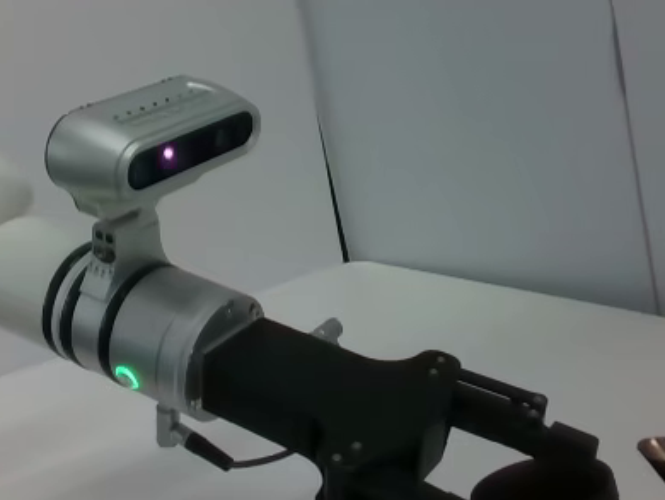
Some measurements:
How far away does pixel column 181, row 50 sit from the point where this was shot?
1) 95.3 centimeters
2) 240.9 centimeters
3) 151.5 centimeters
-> 1
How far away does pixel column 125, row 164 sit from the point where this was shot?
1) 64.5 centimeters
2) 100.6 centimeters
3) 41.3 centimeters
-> 3
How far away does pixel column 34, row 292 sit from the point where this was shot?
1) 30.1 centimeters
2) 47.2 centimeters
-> 2
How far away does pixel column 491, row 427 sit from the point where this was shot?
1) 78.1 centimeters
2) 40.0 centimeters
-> 2
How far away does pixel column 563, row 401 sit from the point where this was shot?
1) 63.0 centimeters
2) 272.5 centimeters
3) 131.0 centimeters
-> 1
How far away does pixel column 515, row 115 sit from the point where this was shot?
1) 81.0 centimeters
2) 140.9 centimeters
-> 1
